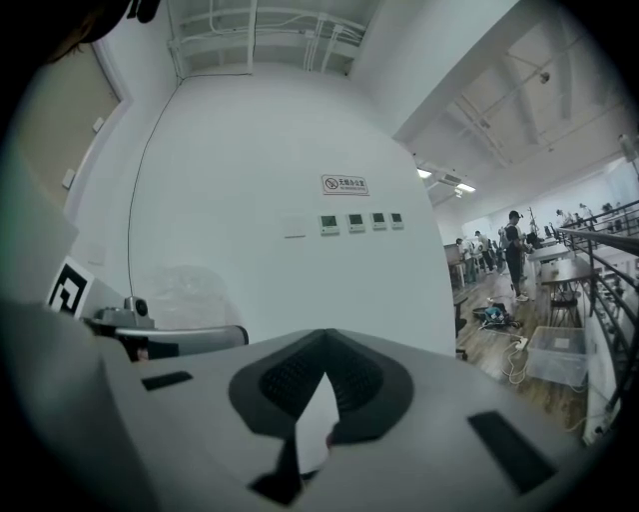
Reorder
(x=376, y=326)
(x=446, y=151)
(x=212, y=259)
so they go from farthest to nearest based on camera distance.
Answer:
1. (x=446, y=151)
2. (x=376, y=326)
3. (x=212, y=259)

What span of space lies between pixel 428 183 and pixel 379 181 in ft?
11.602

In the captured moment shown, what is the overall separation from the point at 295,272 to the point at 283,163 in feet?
1.667

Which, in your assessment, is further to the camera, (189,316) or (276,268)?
(276,268)

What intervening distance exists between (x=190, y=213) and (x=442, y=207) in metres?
6.128

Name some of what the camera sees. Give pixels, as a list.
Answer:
- jug (184, 291)

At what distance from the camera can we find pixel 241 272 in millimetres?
510

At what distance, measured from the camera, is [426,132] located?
204.7 cm

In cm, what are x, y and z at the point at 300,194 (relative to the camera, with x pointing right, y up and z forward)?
(-10.6, 27.3, 62.5)

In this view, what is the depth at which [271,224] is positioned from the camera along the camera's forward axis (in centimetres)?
57.0

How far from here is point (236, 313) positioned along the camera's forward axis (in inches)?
18.84

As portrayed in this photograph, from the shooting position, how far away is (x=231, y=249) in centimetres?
51.1

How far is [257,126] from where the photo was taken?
0.619 metres

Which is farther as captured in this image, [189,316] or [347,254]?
[347,254]

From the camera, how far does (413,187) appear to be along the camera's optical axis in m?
0.857

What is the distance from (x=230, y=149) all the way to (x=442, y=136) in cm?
368.3

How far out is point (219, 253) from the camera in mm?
495

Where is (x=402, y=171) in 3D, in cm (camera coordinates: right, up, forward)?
(52.5, 56.9, 85.7)
